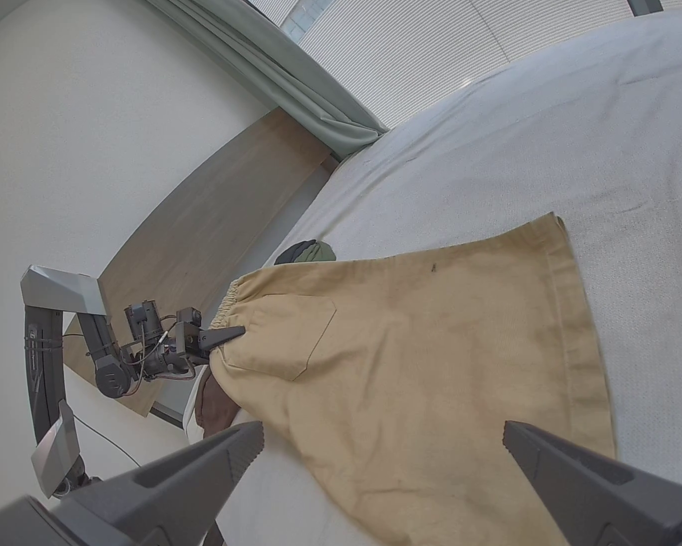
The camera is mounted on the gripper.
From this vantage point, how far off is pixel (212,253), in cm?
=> ~97.5 cm
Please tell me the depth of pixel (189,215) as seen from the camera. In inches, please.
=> ~37.6 in
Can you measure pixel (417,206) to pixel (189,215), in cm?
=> ~90.9 cm
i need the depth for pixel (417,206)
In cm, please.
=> ~41.4 cm
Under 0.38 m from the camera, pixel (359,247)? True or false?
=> false
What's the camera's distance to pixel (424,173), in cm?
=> ~48.8 cm
